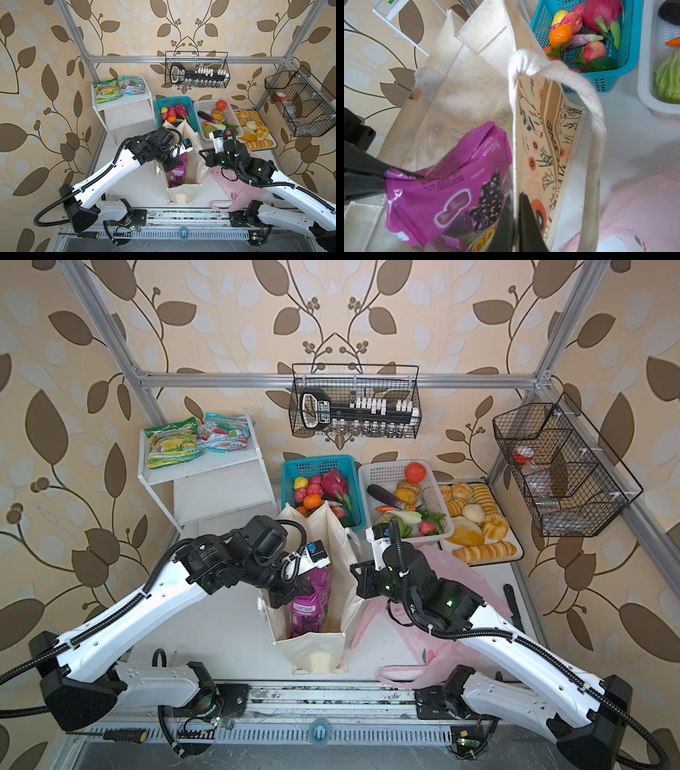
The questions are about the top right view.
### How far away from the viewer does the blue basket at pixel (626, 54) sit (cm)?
25.4 cm

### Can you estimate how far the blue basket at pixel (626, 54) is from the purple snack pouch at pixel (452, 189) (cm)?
34.8 cm

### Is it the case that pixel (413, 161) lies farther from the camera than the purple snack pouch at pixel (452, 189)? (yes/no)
Yes

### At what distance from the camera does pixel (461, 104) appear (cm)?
25.8 cm

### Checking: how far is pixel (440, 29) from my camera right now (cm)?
62.0 cm

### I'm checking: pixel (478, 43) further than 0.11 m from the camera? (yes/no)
Yes

